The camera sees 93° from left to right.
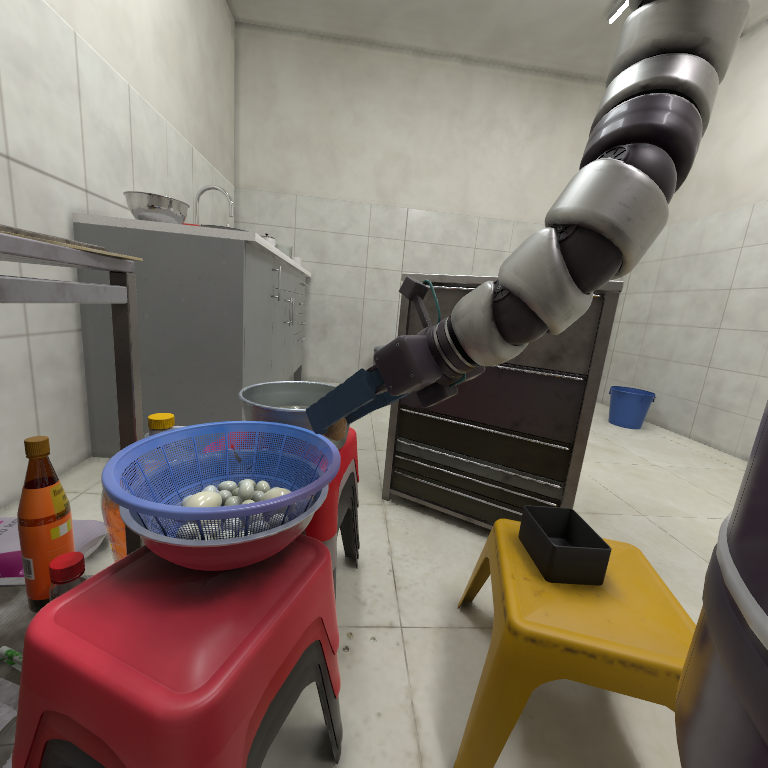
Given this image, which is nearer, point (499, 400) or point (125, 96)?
point (499, 400)

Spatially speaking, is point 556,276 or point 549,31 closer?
point 556,276

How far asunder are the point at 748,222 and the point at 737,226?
63 millimetres

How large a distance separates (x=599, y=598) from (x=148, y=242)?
162.3cm

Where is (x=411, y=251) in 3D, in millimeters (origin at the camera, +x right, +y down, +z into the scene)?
(230, -1108, 3013)

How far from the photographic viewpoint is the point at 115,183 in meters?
1.462

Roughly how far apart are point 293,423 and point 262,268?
1.173 m

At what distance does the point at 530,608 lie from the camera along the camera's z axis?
53.9cm

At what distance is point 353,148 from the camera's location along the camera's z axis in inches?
111.14

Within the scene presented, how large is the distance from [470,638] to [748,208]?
297.1 cm

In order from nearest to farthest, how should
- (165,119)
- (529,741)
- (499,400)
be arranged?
1. (529,741)
2. (499,400)
3. (165,119)

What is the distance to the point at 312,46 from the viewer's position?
266.0cm

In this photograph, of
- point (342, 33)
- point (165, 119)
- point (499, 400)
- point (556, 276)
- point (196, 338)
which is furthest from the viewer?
point (342, 33)

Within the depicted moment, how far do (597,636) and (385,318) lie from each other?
2782 millimetres

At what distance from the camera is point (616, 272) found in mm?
316

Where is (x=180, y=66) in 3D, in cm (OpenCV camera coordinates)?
(-107.6, -167.9, 190.5)

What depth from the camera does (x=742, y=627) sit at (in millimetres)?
113

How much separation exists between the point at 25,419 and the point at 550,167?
3.630 metres

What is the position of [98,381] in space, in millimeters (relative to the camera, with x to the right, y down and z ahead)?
(-1091, -10, 1377)

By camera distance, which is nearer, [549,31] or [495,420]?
[495,420]

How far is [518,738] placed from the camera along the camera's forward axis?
1.982ft

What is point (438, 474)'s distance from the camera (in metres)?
1.207

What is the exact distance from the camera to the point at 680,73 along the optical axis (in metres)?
0.300
